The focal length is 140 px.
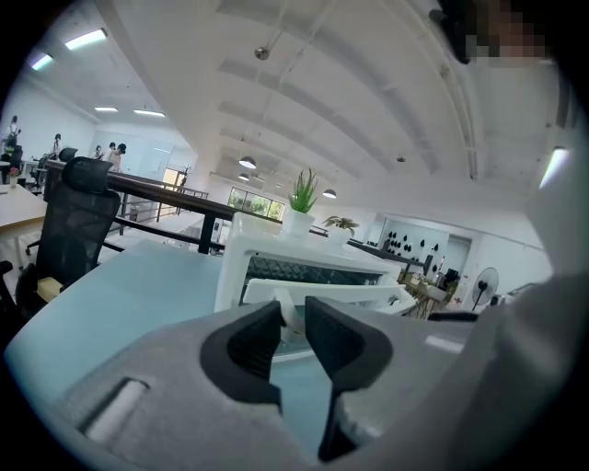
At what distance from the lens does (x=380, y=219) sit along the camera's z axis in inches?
205.33

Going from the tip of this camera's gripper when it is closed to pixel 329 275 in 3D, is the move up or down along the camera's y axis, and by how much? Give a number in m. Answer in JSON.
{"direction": "down", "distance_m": 0.092}

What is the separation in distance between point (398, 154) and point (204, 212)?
4529 mm

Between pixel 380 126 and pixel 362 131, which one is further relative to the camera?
pixel 362 131

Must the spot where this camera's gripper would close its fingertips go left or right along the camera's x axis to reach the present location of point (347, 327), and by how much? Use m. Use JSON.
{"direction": "right", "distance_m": 0.021}

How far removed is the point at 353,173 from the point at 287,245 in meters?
5.57

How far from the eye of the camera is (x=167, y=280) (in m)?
0.34

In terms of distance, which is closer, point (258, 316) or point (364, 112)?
point (258, 316)

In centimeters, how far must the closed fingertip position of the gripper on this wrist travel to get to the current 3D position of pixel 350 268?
15.3

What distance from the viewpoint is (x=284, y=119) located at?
310.3cm

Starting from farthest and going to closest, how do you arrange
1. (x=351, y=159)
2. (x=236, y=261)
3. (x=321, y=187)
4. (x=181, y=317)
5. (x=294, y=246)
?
1. (x=321, y=187)
2. (x=351, y=159)
3. (x=181, y=317)
4. (x=294, y=246)
5. (x=236, y=261)

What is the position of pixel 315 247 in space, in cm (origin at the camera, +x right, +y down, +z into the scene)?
(3.2, 2.3, 21.2)

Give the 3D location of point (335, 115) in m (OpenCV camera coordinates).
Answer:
(0.965, -2.770, 2.619)

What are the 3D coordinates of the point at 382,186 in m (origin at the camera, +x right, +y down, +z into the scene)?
(3.178, -1.688, 4.392)

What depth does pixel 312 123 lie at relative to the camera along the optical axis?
10.106ft

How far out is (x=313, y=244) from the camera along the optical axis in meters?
0.24

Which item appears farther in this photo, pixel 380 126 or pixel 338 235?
pixel 380 126

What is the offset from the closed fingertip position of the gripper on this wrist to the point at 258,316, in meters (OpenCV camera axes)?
(-0.031, -0.001, -0.032)

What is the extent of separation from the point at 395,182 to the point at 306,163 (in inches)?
130.00

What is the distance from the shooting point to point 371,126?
2.54 m

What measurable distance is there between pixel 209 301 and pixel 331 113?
12.810 ft

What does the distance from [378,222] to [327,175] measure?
288.8cm

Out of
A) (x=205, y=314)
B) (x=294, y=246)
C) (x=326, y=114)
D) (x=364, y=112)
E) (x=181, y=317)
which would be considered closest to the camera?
(x=294, y=246)

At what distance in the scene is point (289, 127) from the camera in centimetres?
339.5

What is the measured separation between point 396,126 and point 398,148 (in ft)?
2.52

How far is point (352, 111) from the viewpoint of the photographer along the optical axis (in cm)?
234.1

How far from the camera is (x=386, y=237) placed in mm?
5231
